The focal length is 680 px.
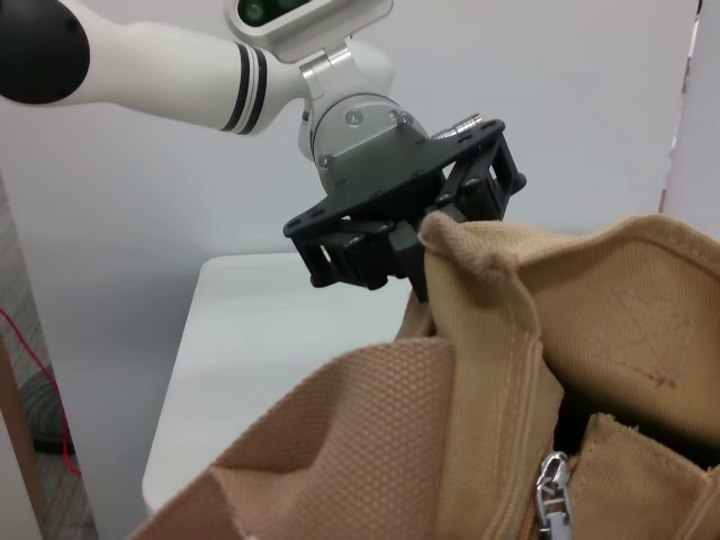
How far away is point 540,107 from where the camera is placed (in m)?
0.824

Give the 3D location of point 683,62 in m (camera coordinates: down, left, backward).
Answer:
(-0.249, -0.375, -0.818)

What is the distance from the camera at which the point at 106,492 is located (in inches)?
39.76

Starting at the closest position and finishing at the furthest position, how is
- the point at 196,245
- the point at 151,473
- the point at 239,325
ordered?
1. the point at 151,473
2. the point at 239,325
3. the point at 196,245

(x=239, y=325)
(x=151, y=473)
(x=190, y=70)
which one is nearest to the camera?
(x=190, y=70)

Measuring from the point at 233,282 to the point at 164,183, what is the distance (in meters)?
0.144

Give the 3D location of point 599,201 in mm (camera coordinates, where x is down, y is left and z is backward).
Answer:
(-90, -300, -888)

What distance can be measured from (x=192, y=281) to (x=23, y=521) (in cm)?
80.5

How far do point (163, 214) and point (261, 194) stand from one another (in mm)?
119

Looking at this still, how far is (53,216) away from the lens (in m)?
0.807

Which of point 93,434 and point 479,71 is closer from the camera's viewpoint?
point 479,71

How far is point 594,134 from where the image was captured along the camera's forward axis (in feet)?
2.777

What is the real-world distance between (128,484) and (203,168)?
1.648ft

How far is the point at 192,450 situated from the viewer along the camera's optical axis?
0.541 m

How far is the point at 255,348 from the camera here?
0.668m

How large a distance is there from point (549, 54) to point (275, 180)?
0.353 meters

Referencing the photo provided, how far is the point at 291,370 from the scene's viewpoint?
0.636 metres

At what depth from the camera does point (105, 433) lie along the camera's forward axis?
3.137ft

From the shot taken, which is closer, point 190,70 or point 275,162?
point 190,70

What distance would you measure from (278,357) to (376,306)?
0.135 m

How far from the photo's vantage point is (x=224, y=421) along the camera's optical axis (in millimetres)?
572

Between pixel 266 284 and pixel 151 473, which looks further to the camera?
pixel 266 284

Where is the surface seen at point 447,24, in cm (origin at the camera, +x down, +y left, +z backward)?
(-27.8, -8.9, -76.9)
